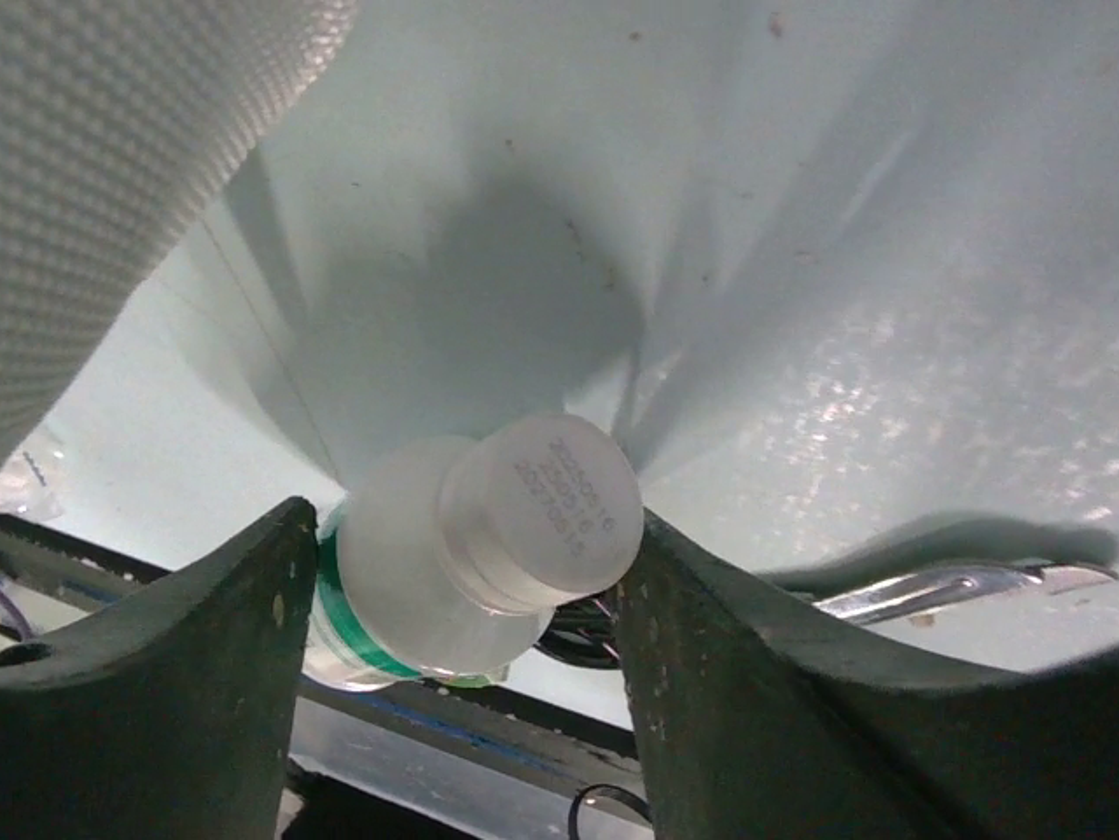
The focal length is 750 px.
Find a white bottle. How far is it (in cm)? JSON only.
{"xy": [485, 532], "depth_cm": 9.8}
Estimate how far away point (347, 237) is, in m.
0.121
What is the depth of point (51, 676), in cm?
6.1
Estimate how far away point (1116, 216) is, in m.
0.076
